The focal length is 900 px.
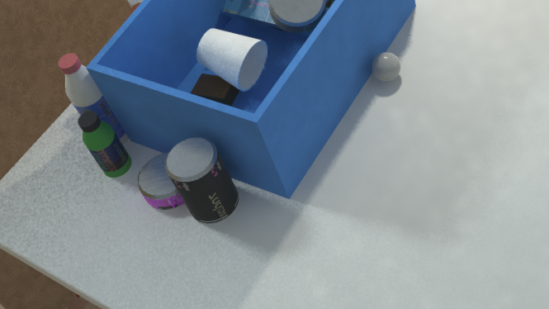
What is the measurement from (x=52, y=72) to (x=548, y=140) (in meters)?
0.988

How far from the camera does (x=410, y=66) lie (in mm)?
1347

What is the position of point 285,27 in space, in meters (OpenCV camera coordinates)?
(0.016, -0.188, 1.326)

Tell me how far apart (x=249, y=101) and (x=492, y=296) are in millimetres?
496

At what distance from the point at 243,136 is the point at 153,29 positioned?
282mm

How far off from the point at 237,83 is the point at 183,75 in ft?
0.505

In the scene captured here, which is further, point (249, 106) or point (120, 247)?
point (249, 106)

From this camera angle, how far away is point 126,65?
132.8 centimetres

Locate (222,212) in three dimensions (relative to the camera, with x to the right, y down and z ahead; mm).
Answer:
(-72, 81, 1245)

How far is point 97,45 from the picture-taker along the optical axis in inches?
72.12

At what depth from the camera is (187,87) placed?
4.723ft

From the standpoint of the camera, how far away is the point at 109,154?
1.324 meters

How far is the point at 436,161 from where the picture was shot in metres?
1.228

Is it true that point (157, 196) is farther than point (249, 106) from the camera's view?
No

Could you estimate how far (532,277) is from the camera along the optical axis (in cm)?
108.6

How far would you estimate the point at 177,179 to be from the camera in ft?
3.891
